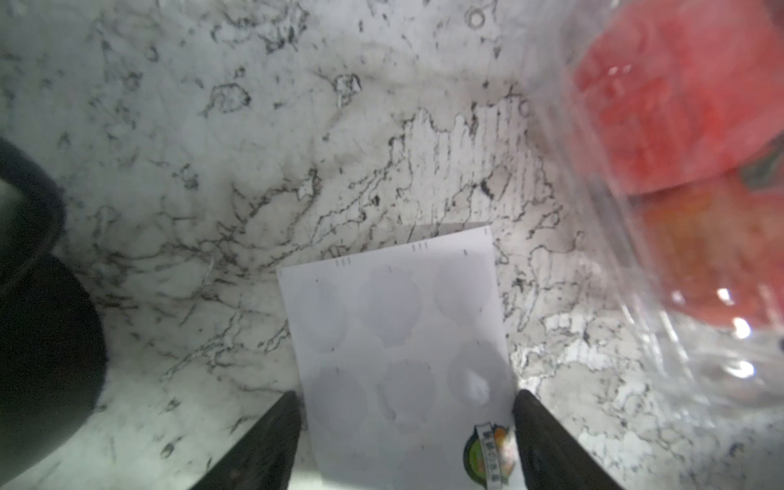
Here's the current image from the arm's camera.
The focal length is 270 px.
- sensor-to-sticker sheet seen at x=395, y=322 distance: 8.3 cm
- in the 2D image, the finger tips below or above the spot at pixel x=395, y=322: below
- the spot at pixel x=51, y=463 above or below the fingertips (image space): below
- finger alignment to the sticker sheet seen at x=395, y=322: 0.2 cm to the left, then 3.2 cm up
